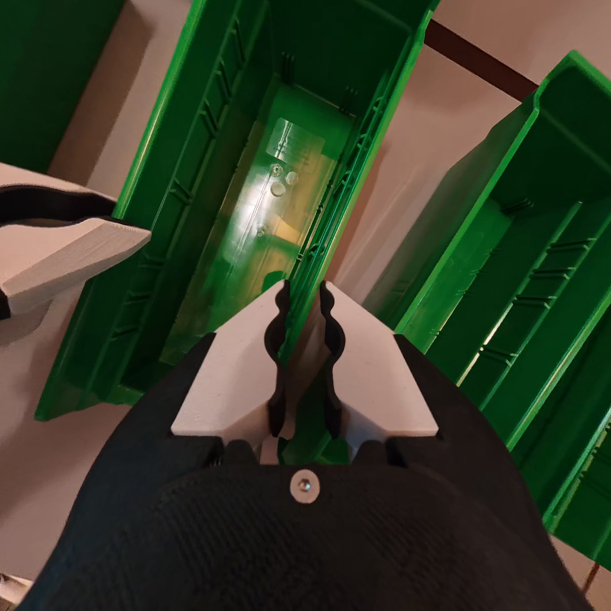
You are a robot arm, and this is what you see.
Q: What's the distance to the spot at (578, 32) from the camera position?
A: 23.7cm.
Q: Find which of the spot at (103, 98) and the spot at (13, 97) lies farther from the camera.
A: The spot at (103, 98).
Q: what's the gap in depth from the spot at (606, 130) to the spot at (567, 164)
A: 2.7cm.
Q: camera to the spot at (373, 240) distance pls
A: 23.7cm.
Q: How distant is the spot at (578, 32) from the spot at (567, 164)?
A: 17.7cm.
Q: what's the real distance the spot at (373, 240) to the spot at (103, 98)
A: 24.8cm.
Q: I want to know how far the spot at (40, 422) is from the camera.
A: 22.2cm.
